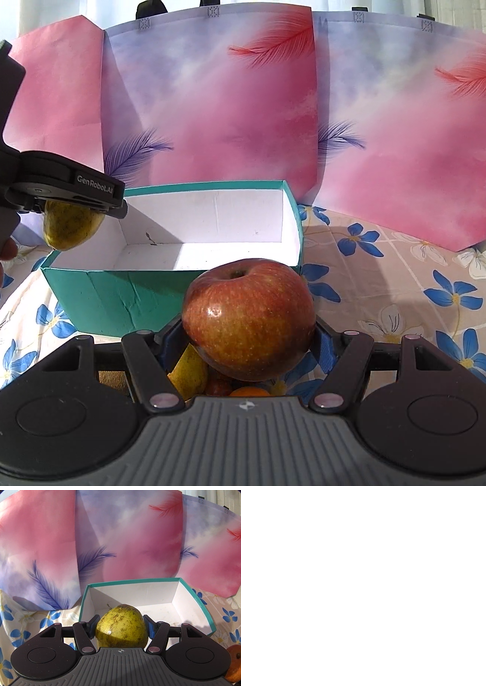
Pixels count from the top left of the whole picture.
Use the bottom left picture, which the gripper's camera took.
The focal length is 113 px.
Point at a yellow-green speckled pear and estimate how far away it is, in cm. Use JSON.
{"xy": [122, 625], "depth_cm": 9.8}
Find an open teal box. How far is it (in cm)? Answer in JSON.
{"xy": [209, 618], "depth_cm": 19.4}
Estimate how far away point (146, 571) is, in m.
0.43
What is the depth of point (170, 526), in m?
0.33
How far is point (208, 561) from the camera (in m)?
0.37
